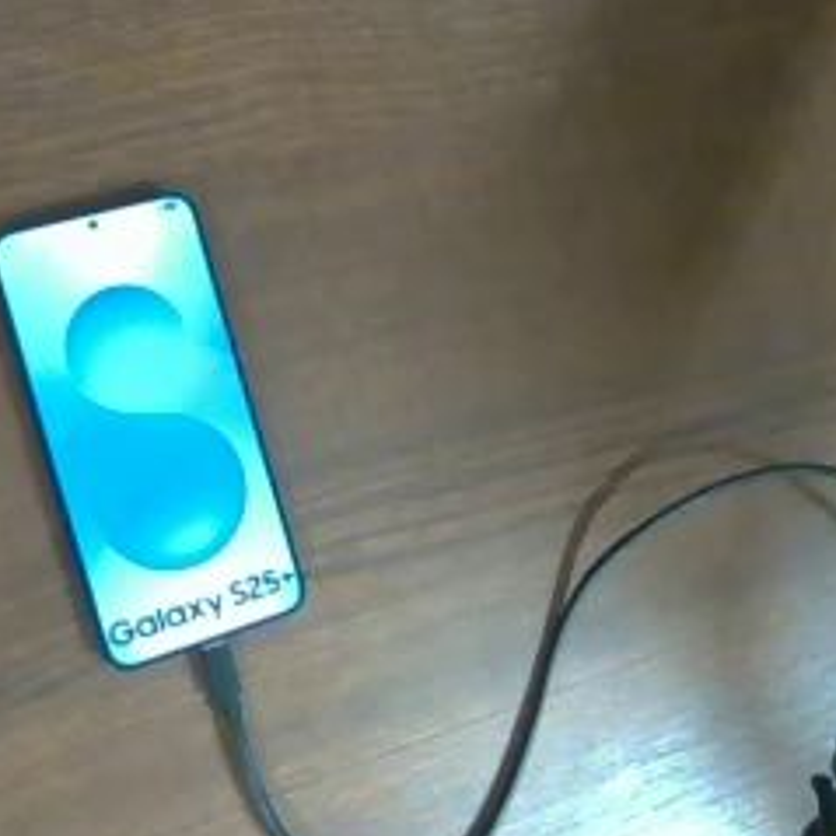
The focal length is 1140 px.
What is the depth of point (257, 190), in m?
0.429
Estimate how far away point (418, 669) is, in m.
0.436
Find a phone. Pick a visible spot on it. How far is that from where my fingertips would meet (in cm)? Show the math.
Where the fingertips would meet: pixel (311, 793), depth ≈ 9.5 cm
Phone: pixel (169, 505), depth ≈ 40.3 cm
Ahead = object depth − fingertip depth = 40.3 − 9.5 = 30.8 cm
Right of the fingertips ≈ -5.3 cm
Down from the fingertips ≈ 0.7 cm
Distance = √(ahead² + right² + down²) = √(30.8² + (-5.3)² + 0.7²) = 31.3 cm
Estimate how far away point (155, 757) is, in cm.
40.3
